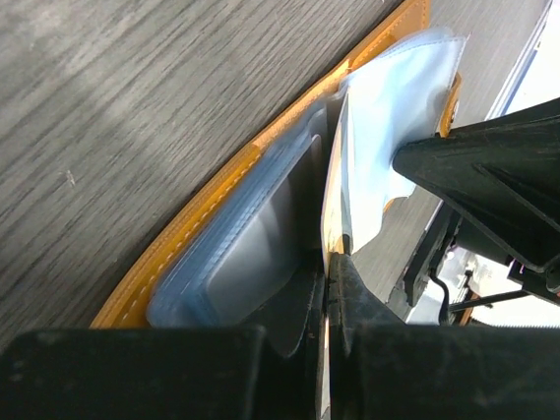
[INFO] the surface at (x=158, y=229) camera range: 9.6cm
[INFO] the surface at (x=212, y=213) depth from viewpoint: 10.3cm
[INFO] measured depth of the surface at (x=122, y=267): 9.1cm
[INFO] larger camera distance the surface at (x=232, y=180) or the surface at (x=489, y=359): the surface at (x=232, y=180)
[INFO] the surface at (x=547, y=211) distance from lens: 15.8cm
